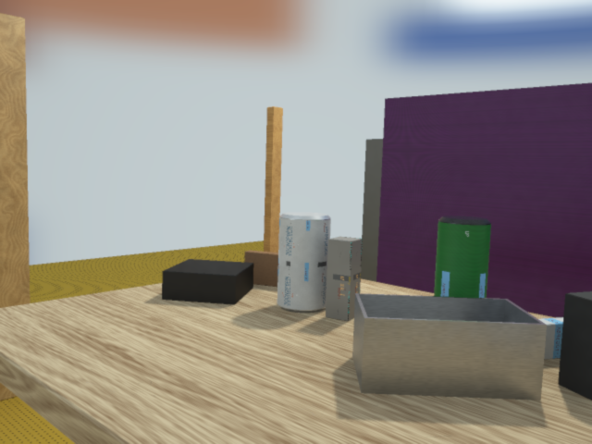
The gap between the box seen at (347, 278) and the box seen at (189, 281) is 12.4 cm.
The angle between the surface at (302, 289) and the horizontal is 90°.
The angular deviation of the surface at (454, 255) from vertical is 0°.
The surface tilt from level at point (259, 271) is 90°.
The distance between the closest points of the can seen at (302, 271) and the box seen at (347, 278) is 1.4 cm.
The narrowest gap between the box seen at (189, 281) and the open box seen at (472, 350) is 22.6 cm.
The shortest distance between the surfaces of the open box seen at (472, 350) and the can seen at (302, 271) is 15.5 cm.
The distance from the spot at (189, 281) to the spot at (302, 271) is 15.6 cm.
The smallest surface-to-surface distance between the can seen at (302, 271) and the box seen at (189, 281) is 5.3 cm.
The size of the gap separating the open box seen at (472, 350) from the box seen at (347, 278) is 12.0 cm.
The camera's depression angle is 6°.
